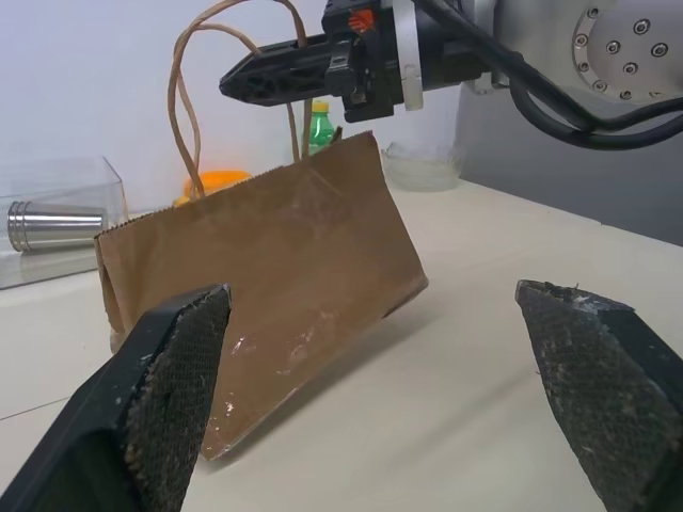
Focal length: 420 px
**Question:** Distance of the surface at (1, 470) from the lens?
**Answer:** Roughly 0.246 m from the viewpoint.

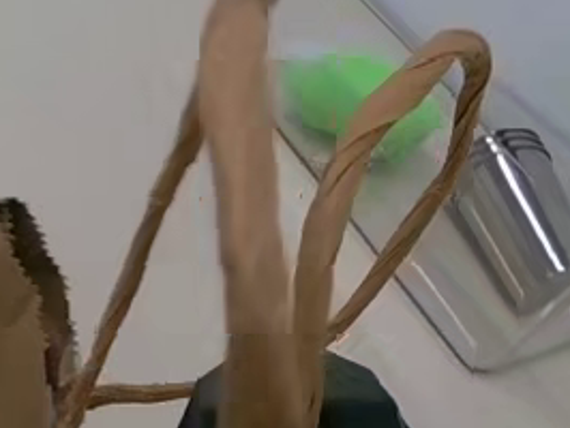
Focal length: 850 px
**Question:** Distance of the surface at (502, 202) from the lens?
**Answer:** Roughly 0.496 m from the viewpoint.

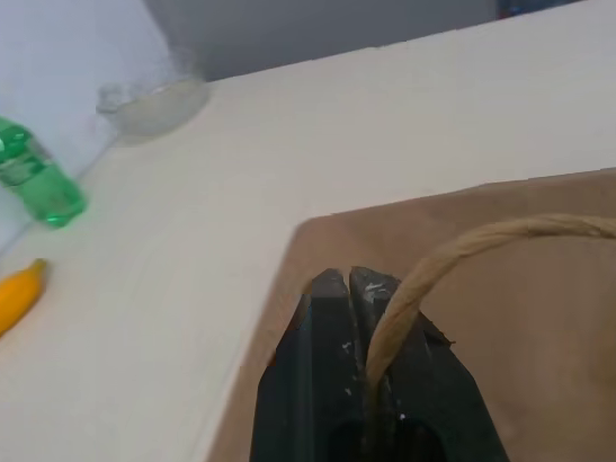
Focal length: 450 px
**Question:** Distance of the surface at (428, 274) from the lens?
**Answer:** Roughly 0.065 m from the viewpoint.

